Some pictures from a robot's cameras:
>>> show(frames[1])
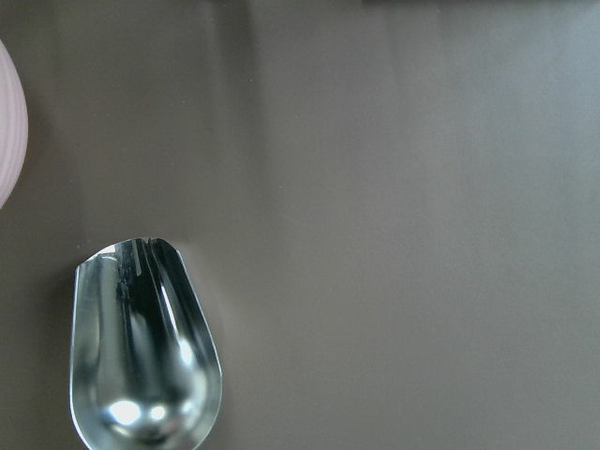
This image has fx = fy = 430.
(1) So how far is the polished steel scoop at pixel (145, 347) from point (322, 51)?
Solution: About 24.2 cm.
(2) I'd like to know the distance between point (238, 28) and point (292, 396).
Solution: About 27.3 cm.
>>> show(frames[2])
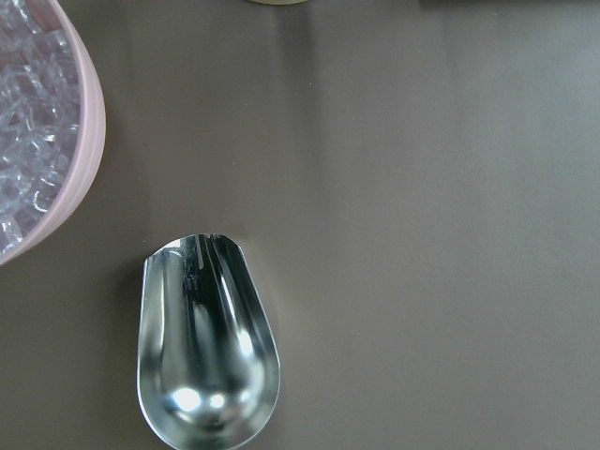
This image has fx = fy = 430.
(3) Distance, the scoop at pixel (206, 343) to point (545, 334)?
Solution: About 25.6 cm.
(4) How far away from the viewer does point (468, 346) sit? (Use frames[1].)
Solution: About 33.3 cm.
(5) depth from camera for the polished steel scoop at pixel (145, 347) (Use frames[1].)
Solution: About 28.9 cm.
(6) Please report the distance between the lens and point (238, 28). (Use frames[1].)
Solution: About 31.1 cm.
